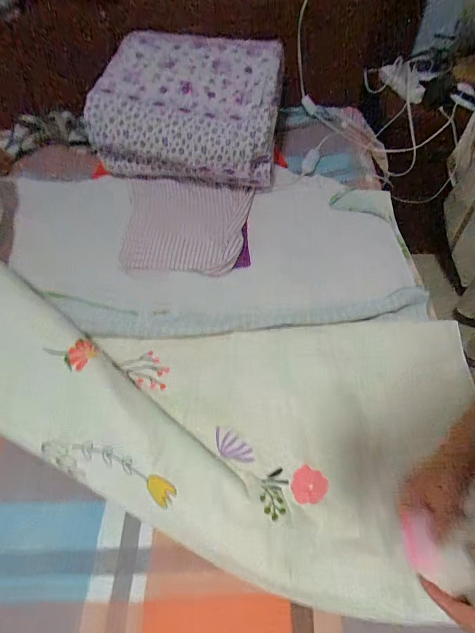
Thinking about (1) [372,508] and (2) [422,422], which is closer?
(1) [372,508]

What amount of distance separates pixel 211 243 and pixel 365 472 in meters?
0.54

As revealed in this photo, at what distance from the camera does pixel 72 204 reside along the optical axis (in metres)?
1.05

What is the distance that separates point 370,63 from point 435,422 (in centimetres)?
105.3

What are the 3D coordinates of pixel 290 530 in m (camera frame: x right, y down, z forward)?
(0.073, 0.297, 0.490)

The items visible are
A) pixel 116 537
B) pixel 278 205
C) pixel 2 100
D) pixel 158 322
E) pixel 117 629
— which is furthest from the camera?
pixel 2 100

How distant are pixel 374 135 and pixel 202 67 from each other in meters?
0.51

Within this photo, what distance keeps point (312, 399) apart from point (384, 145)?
793 millimetres

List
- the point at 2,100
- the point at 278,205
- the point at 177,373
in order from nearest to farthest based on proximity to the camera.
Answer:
the point at 177,373
the point at 278,205
the point at 2,100

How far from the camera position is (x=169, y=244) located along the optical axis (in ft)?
2.65

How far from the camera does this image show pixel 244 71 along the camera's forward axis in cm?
81.4

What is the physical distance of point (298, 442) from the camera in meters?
0.58

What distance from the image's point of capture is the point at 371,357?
0.64m

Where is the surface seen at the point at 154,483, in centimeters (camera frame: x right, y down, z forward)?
(-11.9, 23.9, 50.8)

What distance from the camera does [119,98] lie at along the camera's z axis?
782 millimetres

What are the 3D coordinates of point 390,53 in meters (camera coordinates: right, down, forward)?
(0.473, -0.815, 1.096)

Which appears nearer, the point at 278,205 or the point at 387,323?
the point at 387,323

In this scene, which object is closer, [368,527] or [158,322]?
[368,527]

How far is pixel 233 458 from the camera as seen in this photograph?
56.8 cm

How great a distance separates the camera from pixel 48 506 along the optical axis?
56.3 centimetres

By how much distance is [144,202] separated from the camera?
3.380ft

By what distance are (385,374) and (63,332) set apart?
1.899 feet

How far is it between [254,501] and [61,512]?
12.19 inches
